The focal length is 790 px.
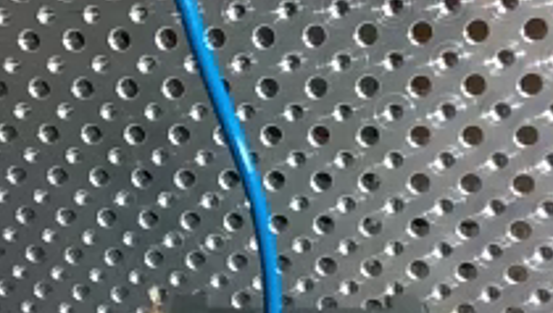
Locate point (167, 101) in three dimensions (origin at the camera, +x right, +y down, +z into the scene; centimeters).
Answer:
(-4.5, -2.3, 33.3)

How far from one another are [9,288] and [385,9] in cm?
22.8

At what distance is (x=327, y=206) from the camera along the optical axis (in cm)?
33.3

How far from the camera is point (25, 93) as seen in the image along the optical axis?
34.6cm

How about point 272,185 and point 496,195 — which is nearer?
point 496,195

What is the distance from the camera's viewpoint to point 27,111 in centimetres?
35.3

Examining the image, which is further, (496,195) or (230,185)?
(230,185)

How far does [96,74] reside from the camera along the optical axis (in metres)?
0.34

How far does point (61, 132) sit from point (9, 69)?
0.110ft

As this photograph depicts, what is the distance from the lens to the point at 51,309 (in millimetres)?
385

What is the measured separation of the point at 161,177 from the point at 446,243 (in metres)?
0.12

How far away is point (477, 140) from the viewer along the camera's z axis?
0.31 m

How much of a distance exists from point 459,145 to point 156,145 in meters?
0.13

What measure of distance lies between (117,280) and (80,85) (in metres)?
0.09

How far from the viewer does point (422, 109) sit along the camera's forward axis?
1.017 feet

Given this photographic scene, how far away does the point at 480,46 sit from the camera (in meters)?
0.30

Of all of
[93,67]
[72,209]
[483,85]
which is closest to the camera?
[483,85]

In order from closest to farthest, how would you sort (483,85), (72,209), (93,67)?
(483,85), (93,67), (72,209)

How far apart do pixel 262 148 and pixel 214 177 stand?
1.02 inches

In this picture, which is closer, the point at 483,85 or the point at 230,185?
the point at 483,85

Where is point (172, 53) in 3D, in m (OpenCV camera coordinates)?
(-0.042, -0.041, 0.325)

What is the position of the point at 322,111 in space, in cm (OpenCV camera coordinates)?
(1.8, -1.8, 32.0)

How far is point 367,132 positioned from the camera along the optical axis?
324mm
